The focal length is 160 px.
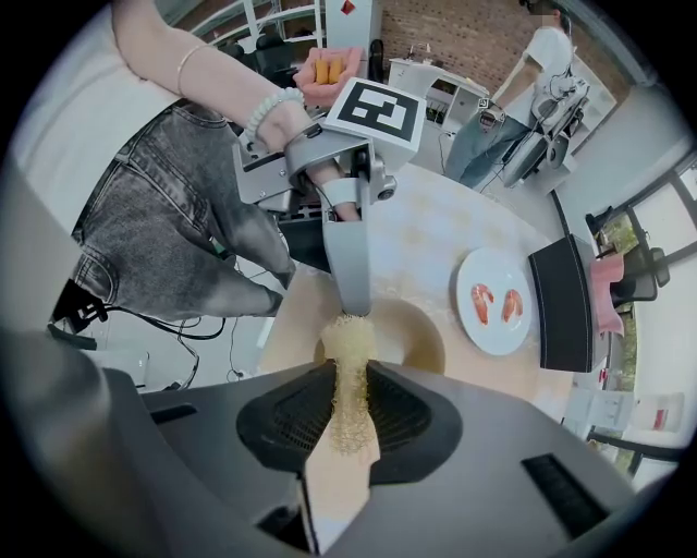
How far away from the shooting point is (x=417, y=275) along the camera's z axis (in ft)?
0.682

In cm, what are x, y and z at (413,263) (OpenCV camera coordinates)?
(8.4, -2.6, 21.3)

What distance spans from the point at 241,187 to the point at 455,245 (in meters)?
0.275

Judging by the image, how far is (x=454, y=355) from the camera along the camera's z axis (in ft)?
0.591

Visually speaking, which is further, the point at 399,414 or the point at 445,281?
the point at 445,281

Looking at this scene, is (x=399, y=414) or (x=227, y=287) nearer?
(x=399, y=414)

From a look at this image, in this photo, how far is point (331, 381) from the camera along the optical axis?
0.317 ft

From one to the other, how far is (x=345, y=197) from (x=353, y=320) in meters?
0.093

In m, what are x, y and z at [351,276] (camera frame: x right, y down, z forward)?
(0.000, -0.005, 0.123)

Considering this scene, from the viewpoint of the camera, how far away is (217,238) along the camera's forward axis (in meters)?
0.270

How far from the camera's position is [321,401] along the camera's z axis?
8.4cm

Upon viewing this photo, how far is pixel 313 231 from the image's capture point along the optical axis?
156mm

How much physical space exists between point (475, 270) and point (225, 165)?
1.351ft

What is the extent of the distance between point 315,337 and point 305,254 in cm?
9.7

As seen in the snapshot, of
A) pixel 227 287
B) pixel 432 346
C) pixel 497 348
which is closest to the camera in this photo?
pixel 432 346

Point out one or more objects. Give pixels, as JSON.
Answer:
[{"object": "bowl", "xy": [413, 337]}, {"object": "yellowish mesh scrubber", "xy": [349, 365]}]

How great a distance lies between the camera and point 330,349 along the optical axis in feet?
0.384

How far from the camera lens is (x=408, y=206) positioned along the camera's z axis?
23.8 cm
